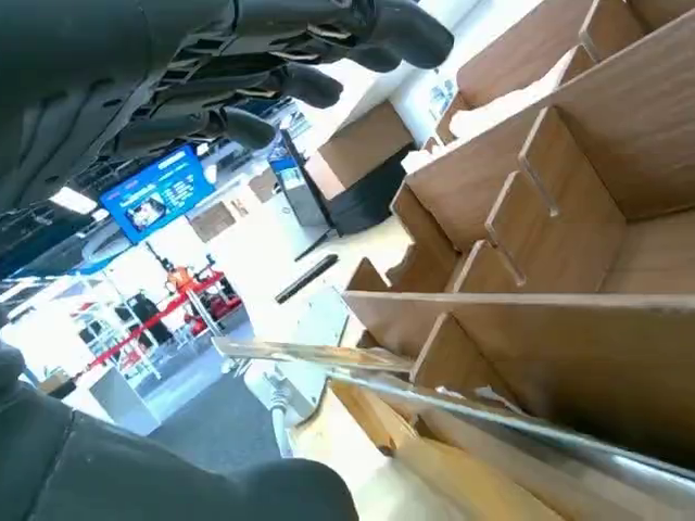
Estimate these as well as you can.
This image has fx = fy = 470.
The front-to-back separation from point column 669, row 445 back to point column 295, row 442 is 9 inches.
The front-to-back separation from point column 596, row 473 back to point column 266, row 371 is 11 inches.
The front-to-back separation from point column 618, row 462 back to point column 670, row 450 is 1 inch.
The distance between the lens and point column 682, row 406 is 3 inches.
